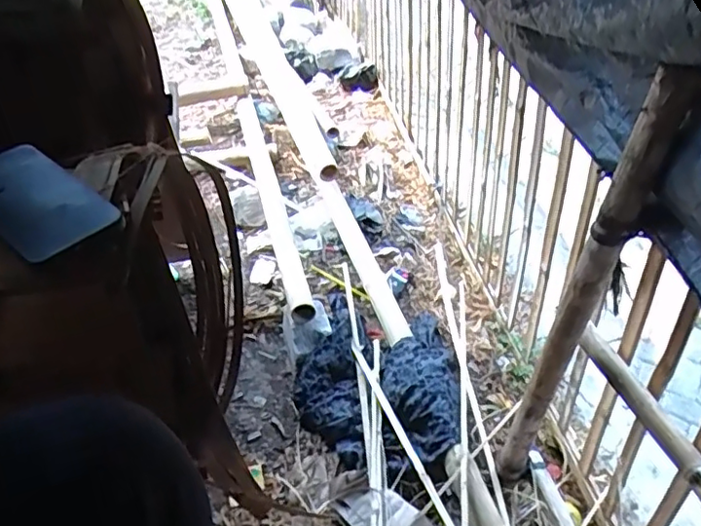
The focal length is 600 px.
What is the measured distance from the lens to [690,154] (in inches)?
27.75

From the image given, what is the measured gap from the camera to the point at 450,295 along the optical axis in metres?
1.87

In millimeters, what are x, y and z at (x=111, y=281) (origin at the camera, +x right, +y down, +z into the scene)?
(-189, 15, 476)

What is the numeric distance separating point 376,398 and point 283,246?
31.62 inches

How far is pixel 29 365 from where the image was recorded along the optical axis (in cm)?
44.9

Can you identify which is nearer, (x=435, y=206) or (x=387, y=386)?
(x=387, y=386)

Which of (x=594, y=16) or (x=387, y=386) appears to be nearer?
(x=594, y=16)

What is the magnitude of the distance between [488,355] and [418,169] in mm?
1177

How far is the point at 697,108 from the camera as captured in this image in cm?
71.2

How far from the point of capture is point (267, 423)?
1.50 metres

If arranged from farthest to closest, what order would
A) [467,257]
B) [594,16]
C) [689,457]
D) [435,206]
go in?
[435,206]
[467,257]
[689,457]
[594,16]

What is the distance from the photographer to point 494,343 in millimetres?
1678

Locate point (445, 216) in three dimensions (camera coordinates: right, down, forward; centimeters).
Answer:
(35.0, -17.0, 220.6)

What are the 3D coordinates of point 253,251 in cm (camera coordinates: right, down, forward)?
(-34.1, -4.0, 212.2)

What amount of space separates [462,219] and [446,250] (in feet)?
0.44

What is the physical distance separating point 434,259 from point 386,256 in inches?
6.50

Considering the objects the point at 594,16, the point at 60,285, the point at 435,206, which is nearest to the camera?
the point at 60,285

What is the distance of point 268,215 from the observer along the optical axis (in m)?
2.29

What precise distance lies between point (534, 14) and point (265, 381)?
113.4 cm

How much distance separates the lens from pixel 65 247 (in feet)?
1.51

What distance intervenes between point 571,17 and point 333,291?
1241 mm

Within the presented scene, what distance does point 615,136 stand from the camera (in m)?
0.88
